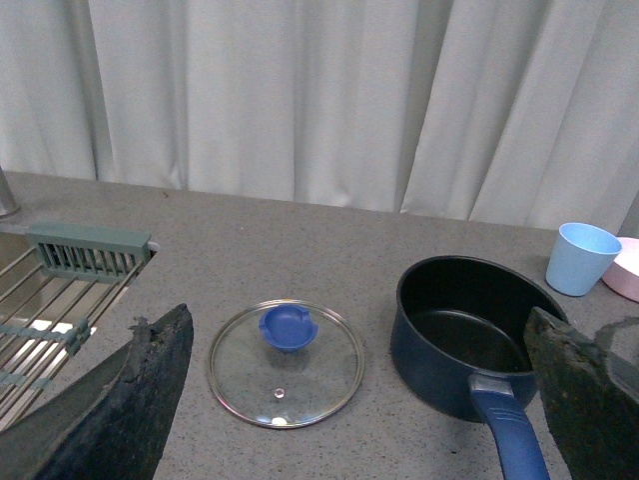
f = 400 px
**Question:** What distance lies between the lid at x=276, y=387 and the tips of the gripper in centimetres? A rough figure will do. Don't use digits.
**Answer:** thirty-three centimetres

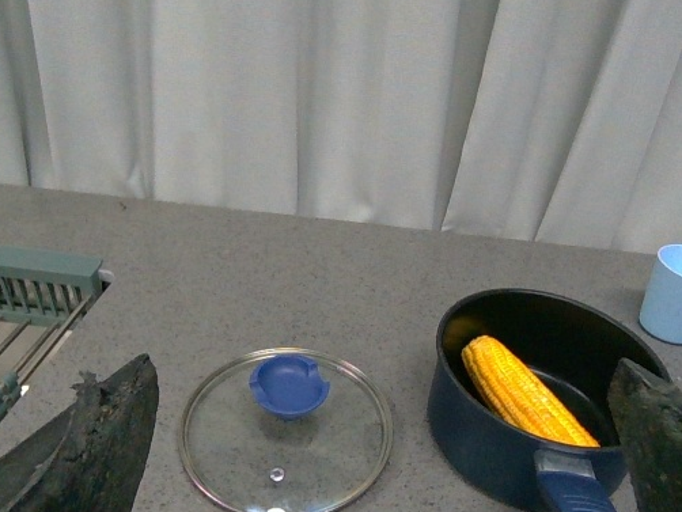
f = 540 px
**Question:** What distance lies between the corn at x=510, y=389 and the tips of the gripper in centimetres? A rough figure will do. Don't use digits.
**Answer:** thirty-four centimetres

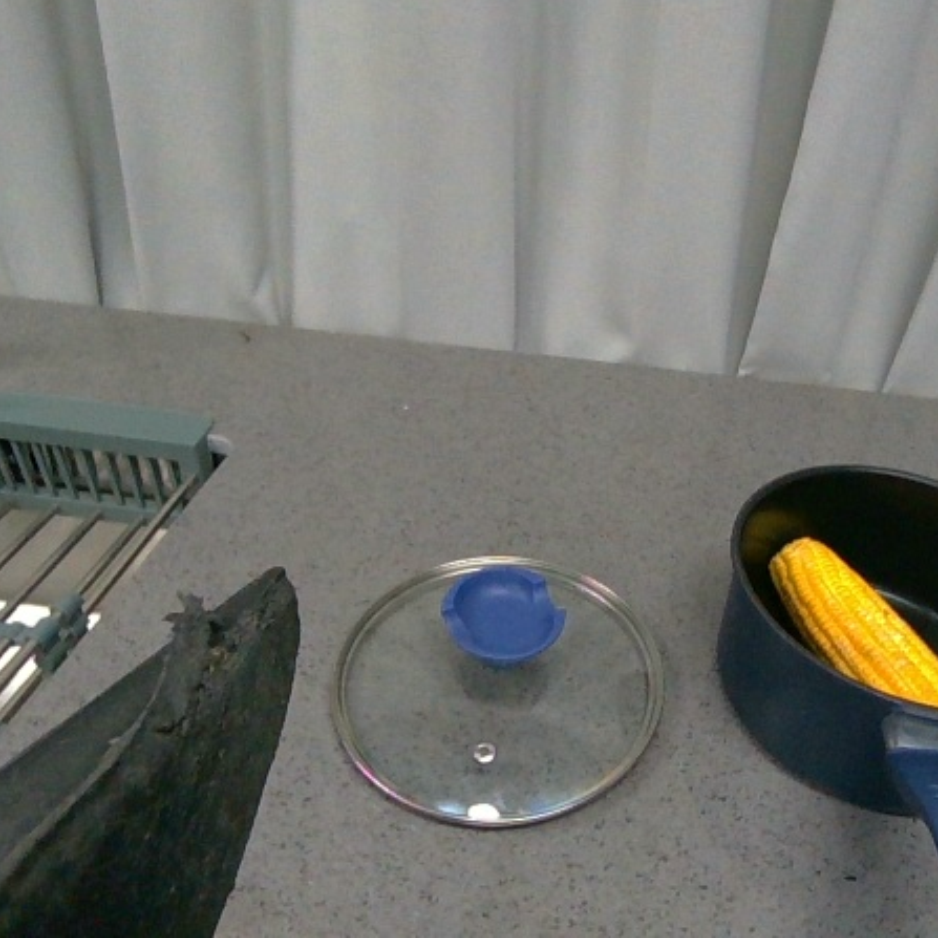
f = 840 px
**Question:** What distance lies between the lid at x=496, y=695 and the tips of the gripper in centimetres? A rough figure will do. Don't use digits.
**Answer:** thirty-five centimetres

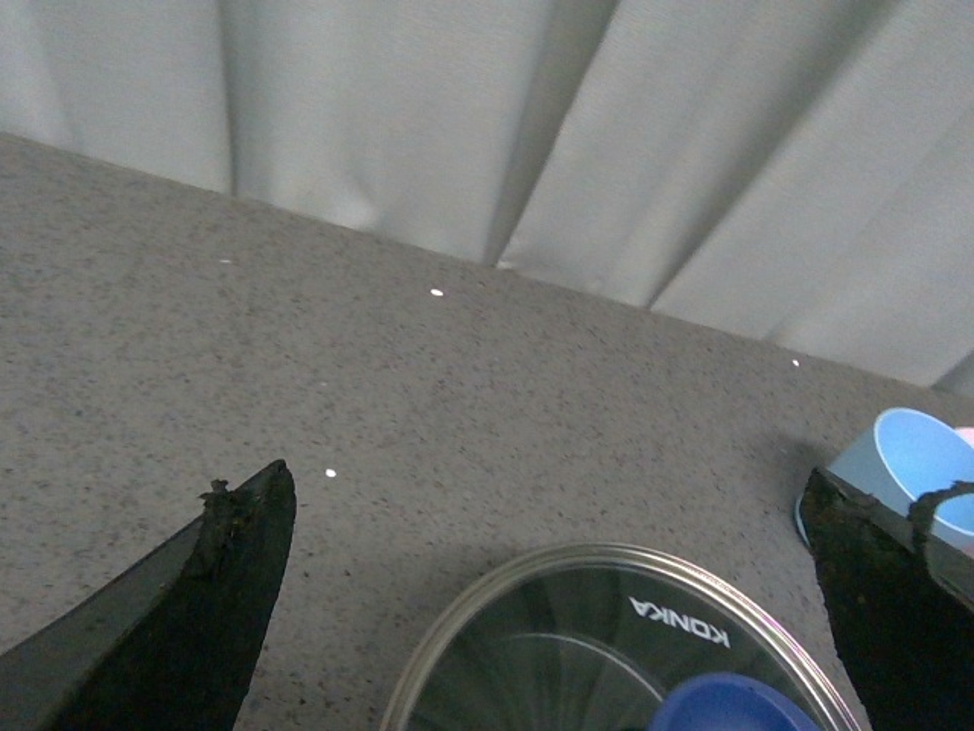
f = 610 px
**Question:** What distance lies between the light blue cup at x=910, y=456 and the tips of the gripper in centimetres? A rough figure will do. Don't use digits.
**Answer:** thirty-four centimetres

